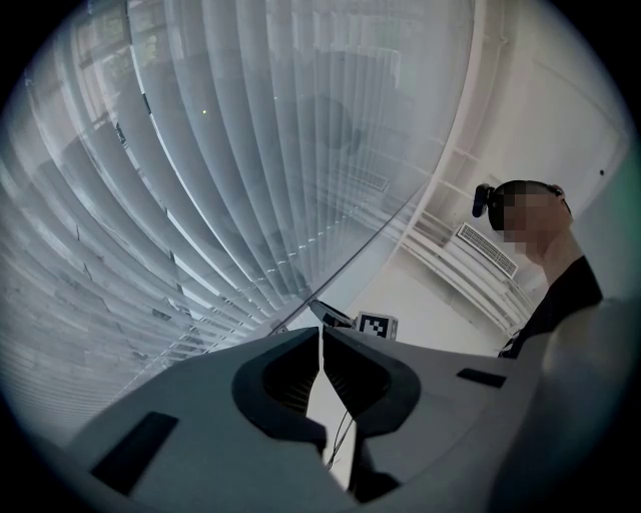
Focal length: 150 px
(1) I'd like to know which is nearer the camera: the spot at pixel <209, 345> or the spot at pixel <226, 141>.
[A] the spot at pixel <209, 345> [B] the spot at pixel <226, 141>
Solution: [B]
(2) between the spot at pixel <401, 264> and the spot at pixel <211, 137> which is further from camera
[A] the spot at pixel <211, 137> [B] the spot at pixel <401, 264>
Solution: [B]
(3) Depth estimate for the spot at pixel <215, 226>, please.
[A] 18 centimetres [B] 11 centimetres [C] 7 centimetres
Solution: [B]
